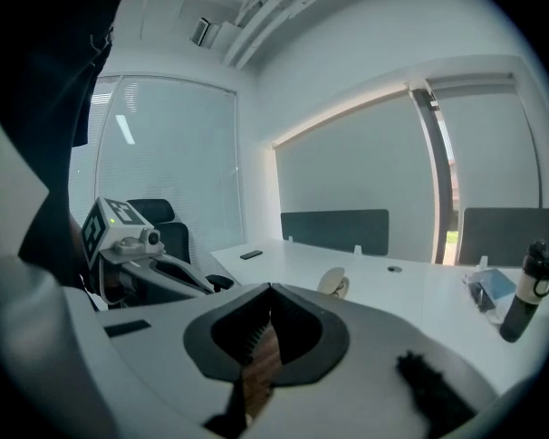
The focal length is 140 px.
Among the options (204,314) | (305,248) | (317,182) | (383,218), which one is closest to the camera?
(204,314)

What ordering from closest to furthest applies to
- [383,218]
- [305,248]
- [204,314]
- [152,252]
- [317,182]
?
[204,314] → [152,252] → [383,218] → [305,248] → [317,182]

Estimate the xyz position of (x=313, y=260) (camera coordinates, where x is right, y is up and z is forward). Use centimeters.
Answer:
(21.0, -22.3, 72.0)

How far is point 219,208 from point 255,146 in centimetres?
74.6

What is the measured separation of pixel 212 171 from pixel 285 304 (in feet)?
4.033

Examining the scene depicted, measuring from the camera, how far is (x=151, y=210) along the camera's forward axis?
2.360ft

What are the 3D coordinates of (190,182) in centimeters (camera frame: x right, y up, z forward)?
(-67.7, 29.8, 98.2)

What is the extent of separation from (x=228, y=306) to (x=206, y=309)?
1.4 centimetres

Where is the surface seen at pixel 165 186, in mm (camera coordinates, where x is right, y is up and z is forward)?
(-832, 244, 864)

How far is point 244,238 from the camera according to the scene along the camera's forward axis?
4.119 ft

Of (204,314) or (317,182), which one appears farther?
(317,182)

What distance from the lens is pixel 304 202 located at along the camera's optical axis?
1.180 metres

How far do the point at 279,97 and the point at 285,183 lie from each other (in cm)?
89.9

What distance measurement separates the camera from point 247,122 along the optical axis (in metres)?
1.244

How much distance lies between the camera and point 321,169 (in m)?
1.020

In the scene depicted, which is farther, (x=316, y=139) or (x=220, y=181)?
(x=220, y=181)

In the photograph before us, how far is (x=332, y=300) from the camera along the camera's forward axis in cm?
8.0

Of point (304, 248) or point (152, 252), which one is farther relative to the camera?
point (304, 248)

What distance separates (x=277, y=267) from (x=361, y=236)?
0.477 meters

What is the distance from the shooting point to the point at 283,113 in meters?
1.098

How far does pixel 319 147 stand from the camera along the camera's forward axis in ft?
3.272

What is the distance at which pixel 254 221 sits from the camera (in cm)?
130.6

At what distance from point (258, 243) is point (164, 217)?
76.7 cm
